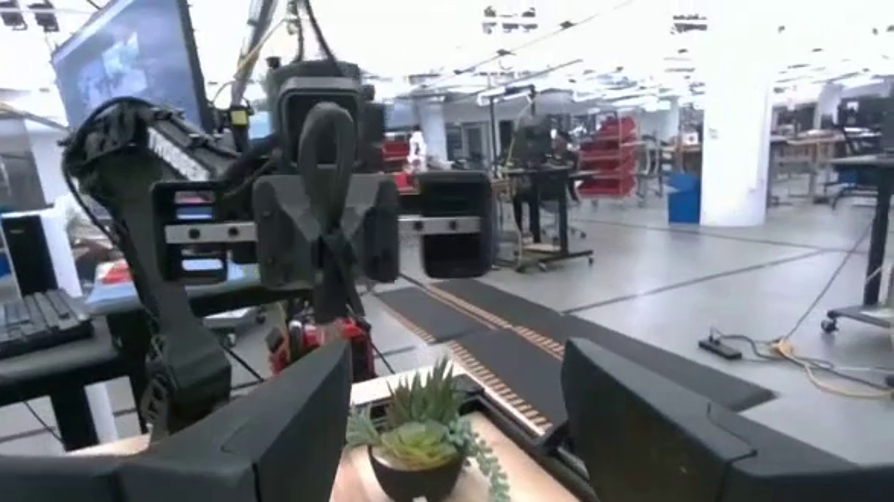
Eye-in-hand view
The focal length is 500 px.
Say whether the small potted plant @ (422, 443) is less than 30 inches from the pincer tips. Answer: yep
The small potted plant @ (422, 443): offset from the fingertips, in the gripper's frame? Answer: left: 0.1 inches, down: 10.9 inches, forward: 12.2 inches
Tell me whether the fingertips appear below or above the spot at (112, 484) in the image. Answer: above
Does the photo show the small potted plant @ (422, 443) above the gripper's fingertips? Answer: nope
